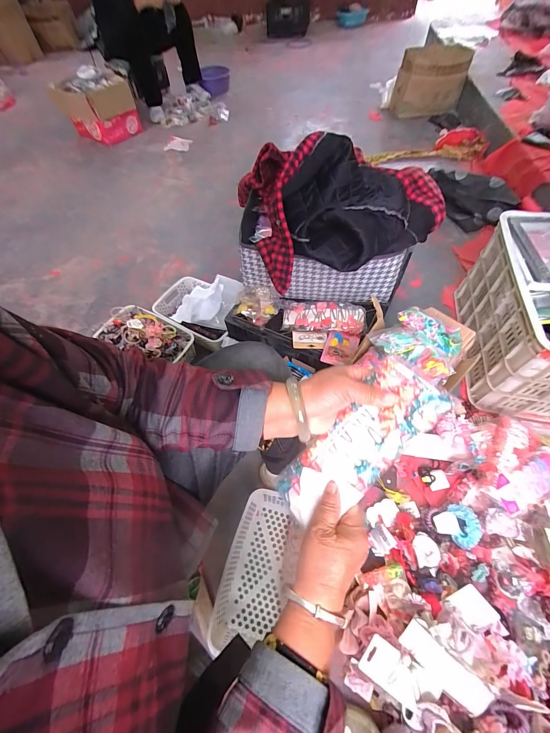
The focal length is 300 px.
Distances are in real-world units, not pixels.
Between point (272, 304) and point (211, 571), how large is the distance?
0.679 metres

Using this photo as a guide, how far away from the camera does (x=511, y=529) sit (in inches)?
26.38

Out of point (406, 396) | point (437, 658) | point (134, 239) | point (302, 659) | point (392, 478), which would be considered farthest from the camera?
point (134, 239)

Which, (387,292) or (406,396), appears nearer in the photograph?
(406,396)

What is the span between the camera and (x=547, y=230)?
30.92 inches

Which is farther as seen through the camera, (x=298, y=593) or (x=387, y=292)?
(x=387, y=292)

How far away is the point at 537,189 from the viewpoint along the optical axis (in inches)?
45.81

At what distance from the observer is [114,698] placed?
0.181 metres

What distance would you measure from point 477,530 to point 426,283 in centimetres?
84.6

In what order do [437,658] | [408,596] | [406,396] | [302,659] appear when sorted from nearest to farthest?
[302,659] → [406,396] → [437,658] → [408,596]

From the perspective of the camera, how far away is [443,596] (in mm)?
608

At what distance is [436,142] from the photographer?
1.618m

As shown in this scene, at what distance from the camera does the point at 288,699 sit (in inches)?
8.82

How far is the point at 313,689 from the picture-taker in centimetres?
23.1

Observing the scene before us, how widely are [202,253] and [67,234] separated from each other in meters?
0.734

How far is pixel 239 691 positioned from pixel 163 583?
0.104 metres

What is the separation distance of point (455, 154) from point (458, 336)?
149.9 centimetres

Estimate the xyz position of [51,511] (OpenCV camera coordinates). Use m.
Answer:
(-0.135, 0.088, 0.179)

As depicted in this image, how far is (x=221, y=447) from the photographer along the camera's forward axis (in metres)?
0.358

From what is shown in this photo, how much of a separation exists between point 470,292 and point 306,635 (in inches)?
41.99

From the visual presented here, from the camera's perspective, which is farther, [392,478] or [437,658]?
[392,478]

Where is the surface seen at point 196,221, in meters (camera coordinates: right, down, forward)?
(-0.382, -0.708, 1.446)

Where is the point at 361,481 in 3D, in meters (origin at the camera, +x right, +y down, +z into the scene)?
(0.094, 0.125, 0.323)
